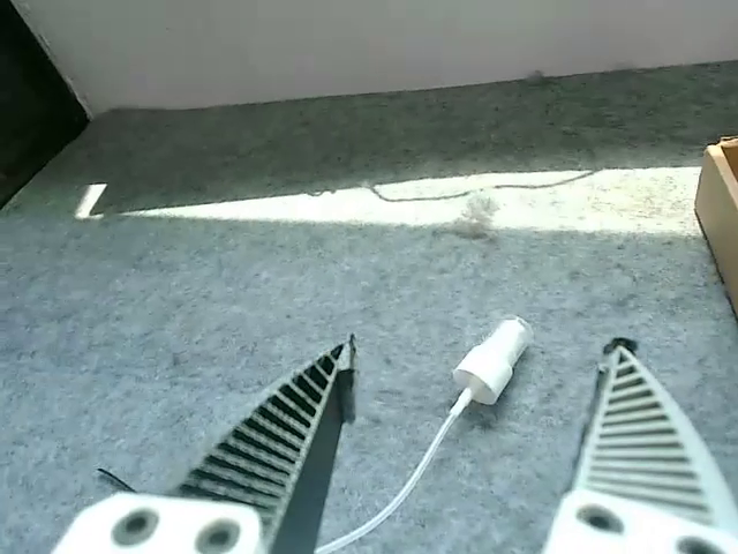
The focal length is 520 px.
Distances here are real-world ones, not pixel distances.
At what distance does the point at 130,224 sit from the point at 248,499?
374 mm

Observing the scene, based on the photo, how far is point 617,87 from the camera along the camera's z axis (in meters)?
0.384

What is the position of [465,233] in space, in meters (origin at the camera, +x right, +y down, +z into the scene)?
(0.060, -0.026, 0.321)

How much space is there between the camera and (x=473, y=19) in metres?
0.396

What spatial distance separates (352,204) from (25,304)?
244mm

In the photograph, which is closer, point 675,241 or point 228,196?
point 675,241

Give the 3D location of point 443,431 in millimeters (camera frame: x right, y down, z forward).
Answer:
(33, 69, 231)

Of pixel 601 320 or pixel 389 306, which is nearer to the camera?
pixel 601 320

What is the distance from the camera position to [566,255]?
29.2cm

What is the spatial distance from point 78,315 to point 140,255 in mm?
58

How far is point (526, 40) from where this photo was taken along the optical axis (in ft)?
1.307

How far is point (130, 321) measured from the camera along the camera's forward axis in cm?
33.7

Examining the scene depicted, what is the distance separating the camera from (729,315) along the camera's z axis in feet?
0.808

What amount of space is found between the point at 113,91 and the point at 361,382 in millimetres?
440

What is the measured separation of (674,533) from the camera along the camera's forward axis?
6.6cm

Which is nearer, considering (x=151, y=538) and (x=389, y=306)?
(x=151, y=538)

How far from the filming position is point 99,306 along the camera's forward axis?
354mm

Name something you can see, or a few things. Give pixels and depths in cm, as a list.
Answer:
- grey carpet [232,290]: 33.5 cm
